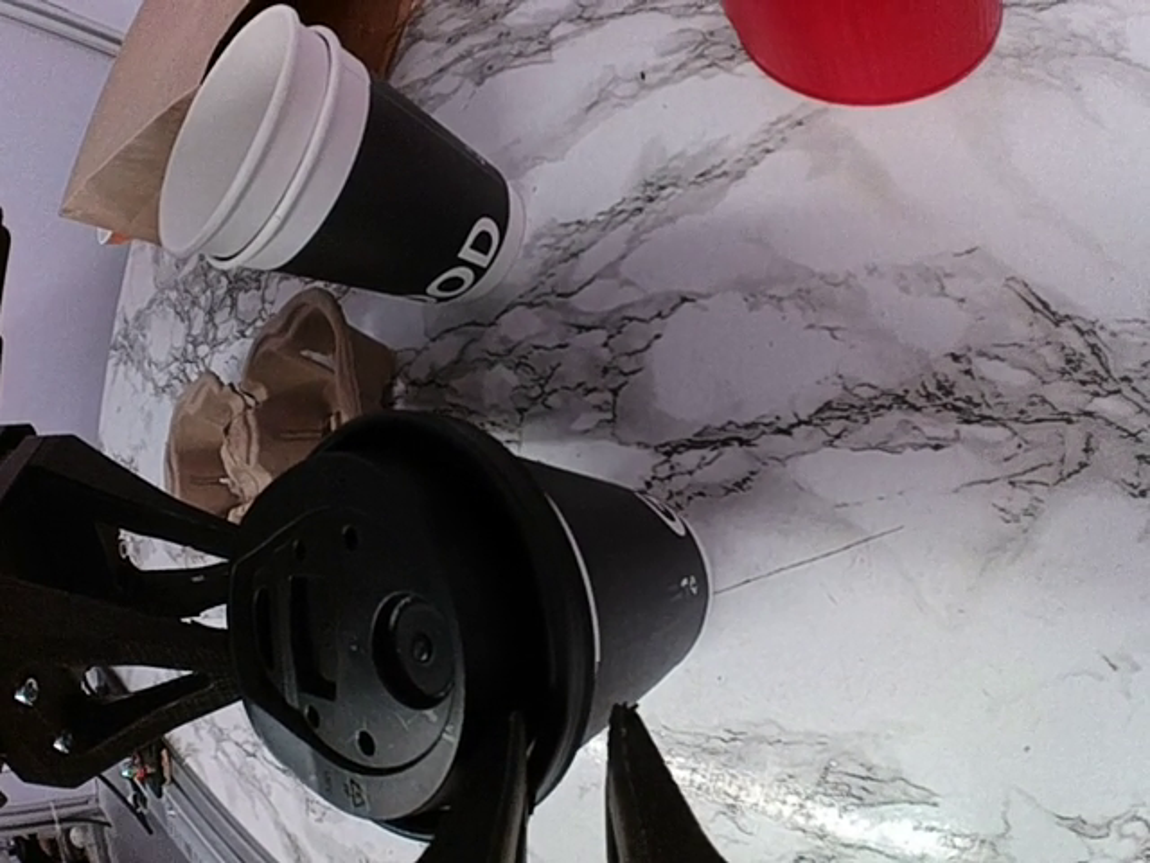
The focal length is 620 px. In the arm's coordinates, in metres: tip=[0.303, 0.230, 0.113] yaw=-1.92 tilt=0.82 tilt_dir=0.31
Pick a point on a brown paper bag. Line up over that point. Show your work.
Brown paper bag: at (173, 40)
Where the gripper would land: (566, 740)
Gap right in the picture ≈ -0.275 m
Gap up in the picture ≈ 0.321 m
Picture right, in the arm's axes = (cos(yaw), sin(yaw)) = (cos(-1.92), sin(-1.92)) = (-0.342, -0.940)
Picture up, in the arm's axes = (-sin(yaw), cos(yaw)) = (0.940, -0.342)
Move = gap right · picture right + gap up · picture up = -0.275 · (-0.342, -0.940) + 0.321 · (0.940, -0.342) = (0.396, 0.149) m
Target = tip + move = (0.303, 0.230) + (0.396, 0.149) = (0.699, 0.379) m
Length of the move = √(0.396² + 0.149²) = 0.423 m
Lined up to begin with (within 0.02 m)? 0.423 ≥ 0.02, so no
